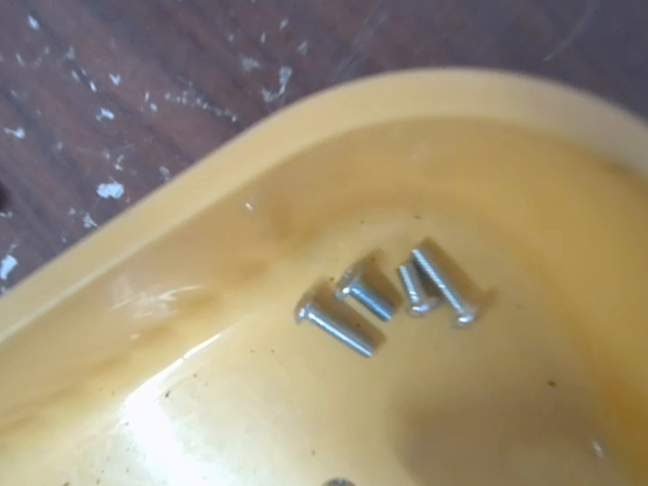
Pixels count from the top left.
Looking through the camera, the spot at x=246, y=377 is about 12.5 centimeters away.
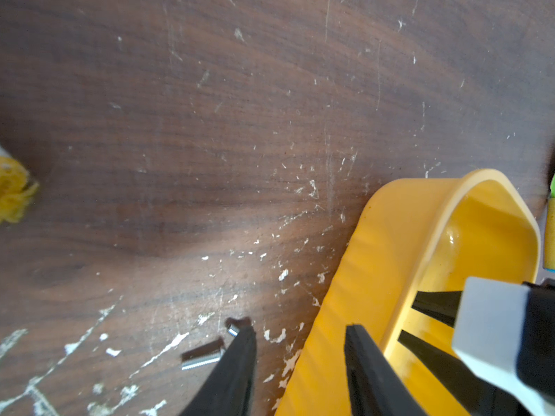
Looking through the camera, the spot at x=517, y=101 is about 23.7 centimeters away.
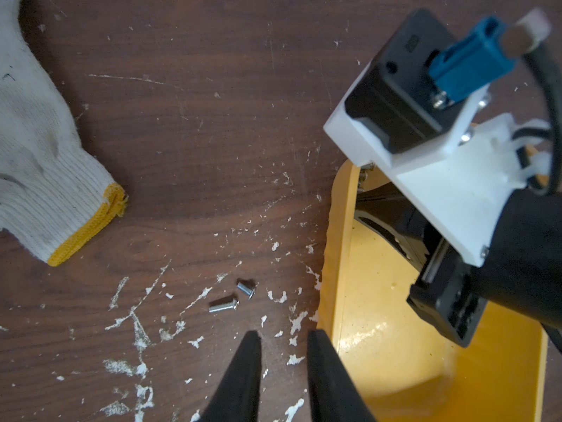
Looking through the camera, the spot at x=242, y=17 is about 20.2 centimeters away.
